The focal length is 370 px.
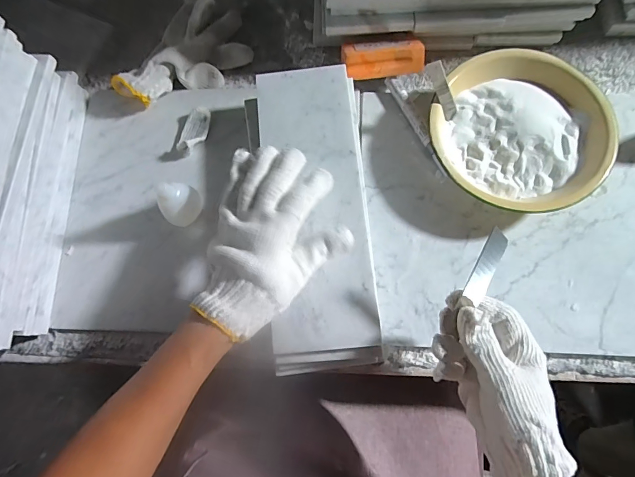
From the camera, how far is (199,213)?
0.442m

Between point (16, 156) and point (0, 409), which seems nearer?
point (16, 156)

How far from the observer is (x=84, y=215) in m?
0.456

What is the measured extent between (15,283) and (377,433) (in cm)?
43.2

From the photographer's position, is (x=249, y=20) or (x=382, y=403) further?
(x=249, y=20)

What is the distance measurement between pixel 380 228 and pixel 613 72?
1.248 feet

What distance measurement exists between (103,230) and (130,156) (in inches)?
3.92

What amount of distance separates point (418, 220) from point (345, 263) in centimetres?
11.6

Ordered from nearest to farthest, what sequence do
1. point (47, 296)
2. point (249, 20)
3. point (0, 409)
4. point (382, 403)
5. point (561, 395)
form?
point (47, 296) < point (382, 403) < point (249, 20) < point (561, 395) < point (0, 409)

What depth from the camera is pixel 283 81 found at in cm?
42.6

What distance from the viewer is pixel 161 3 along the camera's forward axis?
21.52 inches

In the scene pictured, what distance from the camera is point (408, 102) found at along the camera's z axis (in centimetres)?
45.2

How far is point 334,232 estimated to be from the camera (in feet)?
1.087

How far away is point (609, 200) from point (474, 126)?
170mm

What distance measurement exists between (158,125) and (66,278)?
0.217 metres

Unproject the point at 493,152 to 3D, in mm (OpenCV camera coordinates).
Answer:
(199, -97, 421)

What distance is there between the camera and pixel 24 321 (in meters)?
0.396

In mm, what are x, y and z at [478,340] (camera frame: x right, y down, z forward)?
(127, 81, 295)

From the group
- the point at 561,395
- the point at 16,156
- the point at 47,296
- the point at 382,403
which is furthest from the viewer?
the point at 561,395

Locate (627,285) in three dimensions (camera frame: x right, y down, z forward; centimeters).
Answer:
(32.6, 4.9, 39.3)

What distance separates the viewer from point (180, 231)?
1.429 feet

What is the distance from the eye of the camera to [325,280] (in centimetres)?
35.9

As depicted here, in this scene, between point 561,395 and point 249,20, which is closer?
point 249,20
